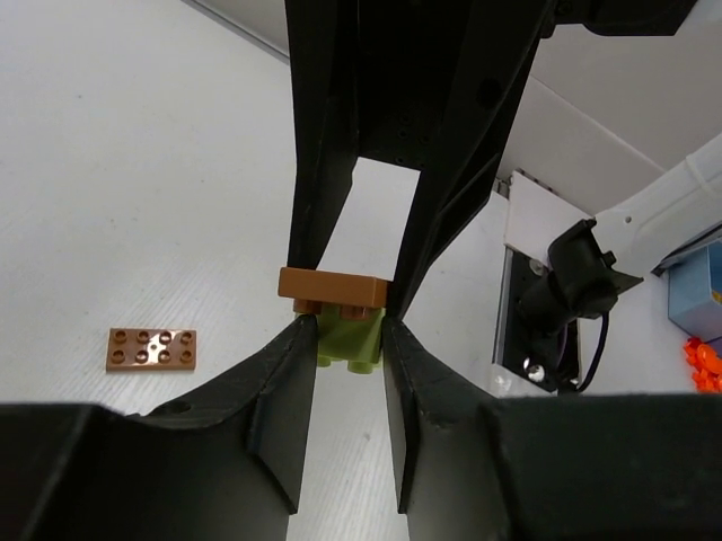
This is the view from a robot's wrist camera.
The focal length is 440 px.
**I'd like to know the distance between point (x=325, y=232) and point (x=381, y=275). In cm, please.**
Roughly 33.0 cm in a straight line.

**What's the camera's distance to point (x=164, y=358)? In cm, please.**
It's about 34.2 cm away.

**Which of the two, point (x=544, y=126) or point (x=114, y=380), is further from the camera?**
It's point (x=544, y=126).

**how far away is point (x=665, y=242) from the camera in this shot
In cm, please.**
Maybe 40.2 cm.

